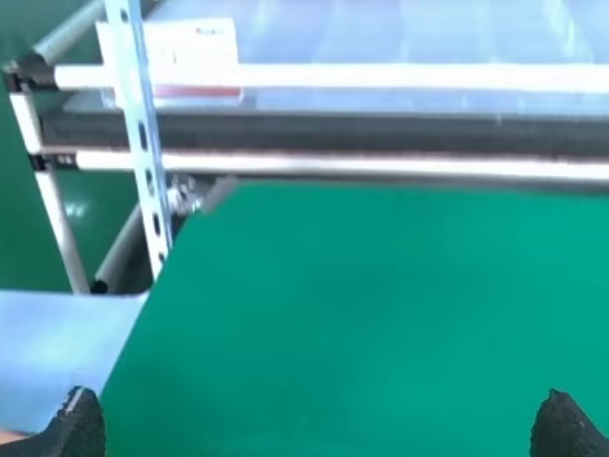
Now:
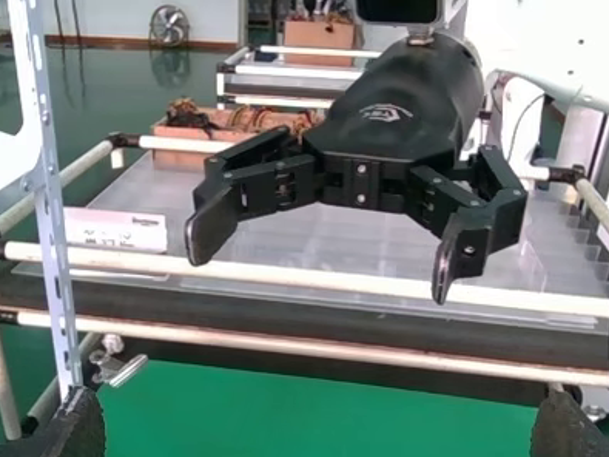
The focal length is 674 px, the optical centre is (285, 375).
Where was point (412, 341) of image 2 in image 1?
[537, 146]
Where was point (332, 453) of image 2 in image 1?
[480, 262]
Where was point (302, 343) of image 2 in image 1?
[407, 160]
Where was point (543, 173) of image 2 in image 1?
out of view
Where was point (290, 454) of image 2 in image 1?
[431, 267]
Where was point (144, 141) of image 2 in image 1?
out of view
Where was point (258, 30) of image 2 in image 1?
out of view
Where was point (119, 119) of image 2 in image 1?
out of view
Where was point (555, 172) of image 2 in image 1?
out of view
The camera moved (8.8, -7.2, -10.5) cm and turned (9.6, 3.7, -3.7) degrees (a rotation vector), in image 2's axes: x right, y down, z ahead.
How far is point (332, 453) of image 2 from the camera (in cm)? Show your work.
Same point in image 1: (480, 262)
Lens distortion: small
Corrected for the turn = (480, 262) rotated by (-9.6, -3.7, 3.7) degrees = (435, 388)
Shift in x = 435 − 332 = 103 px
Pixels from centre = 435 − 285 = 150 px
Depth = (focal length × move right − pixels from centre × move ahead) ÷ shift = (674 × 8.8 − 150 × (-10.5)) ÷ 103 = (5931.2 − (-1575)) ÷ 103 = 7506.2 ÷ 103 = 72.9 cm
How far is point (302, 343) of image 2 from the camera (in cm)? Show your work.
Same point in image 1: (407, 160)
Lens distortion: small
Corrected for the turn = (407, 160) rotated by (-9.6, -3.7, 3.7) degrees = (368, 287)
Shift in x = 368 − 302 = 66 px
Pixels from centre = 368 − 285 = 83 px
Depth = (focal length × move right − pixels from centre × move ahead) ÷ shift = (674 × 8.8 − 83 × (-10.5)) ÷ 66 = (5931.2 − (-871.5)) ÷ 66 = 6802.7 ÷ 66 = 103.1 cm
